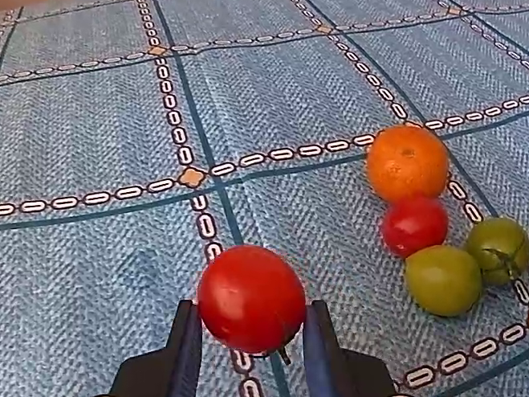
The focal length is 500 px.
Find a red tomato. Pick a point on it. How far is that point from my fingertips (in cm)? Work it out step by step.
Where the fingertips would meet: pixel (247, 322), depth ≈ 13.1 cm
Red tomato: pixel (251, 298), depth ≈ 11.1 cm
Ahead = object depth − fingertip depth = 11.1 − 13.1 = -2.0 cm
Right of the fingertips ≈ 0.1 cm
Down from the fingertips ≈ -1.1 cm
Total distance = √(ahead² + right² + down²) = √((-2.0)² + 0.1² + (-1.1)²) = 2.3 cm
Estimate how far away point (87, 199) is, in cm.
23.0
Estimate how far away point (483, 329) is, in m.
0.182
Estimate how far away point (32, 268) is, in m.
0.199
